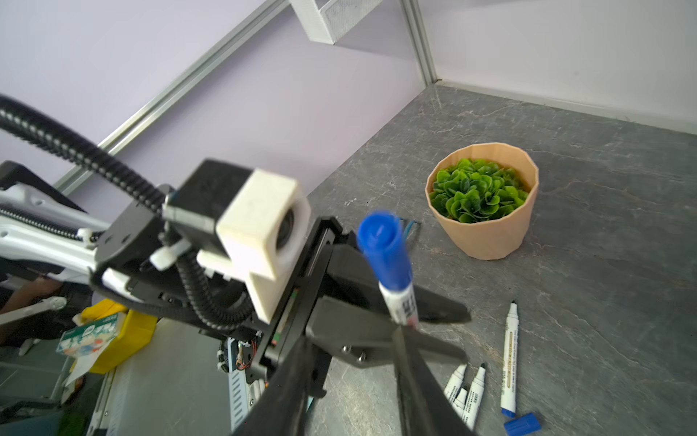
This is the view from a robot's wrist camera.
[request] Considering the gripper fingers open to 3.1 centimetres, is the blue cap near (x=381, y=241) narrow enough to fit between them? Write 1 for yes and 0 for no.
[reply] 1
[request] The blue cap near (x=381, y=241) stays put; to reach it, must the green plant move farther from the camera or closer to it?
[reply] closer
